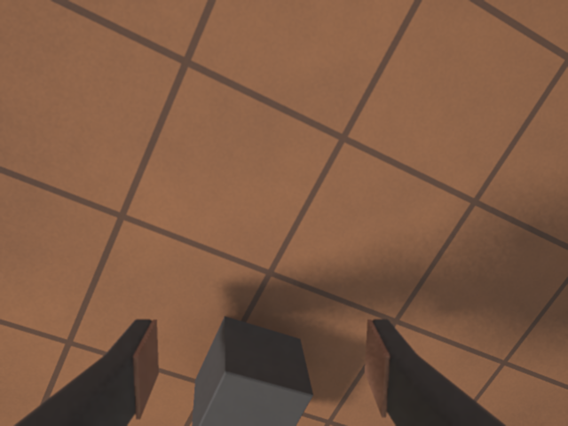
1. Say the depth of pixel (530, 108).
approx. 13.9 cm
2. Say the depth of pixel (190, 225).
approx. 14.1 cm
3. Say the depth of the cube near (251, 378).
approx. 13.2 cm
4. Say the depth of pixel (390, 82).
approx. 13.1 cm
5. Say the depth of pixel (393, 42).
approx. 12.8 cm
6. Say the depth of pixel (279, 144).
approx. 13.4 cm
